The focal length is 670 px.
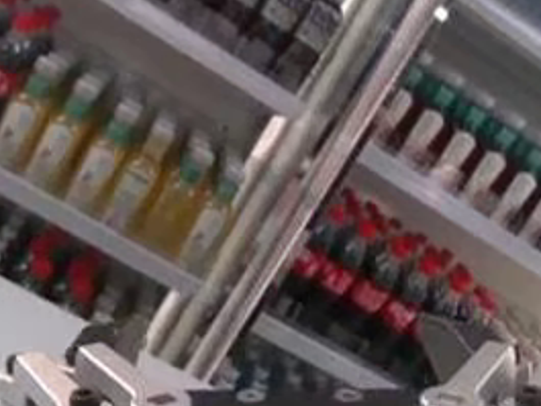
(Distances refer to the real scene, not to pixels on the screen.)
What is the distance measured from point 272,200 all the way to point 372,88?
242 mm

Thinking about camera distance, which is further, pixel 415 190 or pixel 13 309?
pixel 415 190

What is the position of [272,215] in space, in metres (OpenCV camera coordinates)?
(0.002, 0.018, 1.058)

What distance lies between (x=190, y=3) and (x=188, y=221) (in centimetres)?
36.8

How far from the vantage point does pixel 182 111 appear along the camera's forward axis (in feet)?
4.43

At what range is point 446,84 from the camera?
1.22m

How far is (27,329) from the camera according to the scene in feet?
1.86

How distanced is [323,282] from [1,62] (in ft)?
2.16

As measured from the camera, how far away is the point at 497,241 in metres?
1.25

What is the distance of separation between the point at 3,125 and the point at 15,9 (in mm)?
218

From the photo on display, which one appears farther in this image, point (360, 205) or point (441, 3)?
point (360, 205)

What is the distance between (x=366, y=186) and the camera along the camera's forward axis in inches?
59.13

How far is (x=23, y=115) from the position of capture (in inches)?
41.56

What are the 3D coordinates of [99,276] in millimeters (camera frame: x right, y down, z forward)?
(-320, 135, 1250)

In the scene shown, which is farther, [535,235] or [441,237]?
[441,237]

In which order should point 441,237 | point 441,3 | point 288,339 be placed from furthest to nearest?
1. point 441,237
2. point 288,339
3. point 441,3

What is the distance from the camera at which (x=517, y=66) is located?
1378 millimetres

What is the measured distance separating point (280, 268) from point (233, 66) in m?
0.33

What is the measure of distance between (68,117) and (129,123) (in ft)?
0.32

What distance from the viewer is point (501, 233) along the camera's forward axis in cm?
123.5

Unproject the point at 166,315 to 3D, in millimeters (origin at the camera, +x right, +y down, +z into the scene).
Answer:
(-197, 210, 1275)

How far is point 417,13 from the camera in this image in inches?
39.73

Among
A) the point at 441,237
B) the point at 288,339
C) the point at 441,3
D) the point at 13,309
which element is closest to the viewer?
the point at 13,309
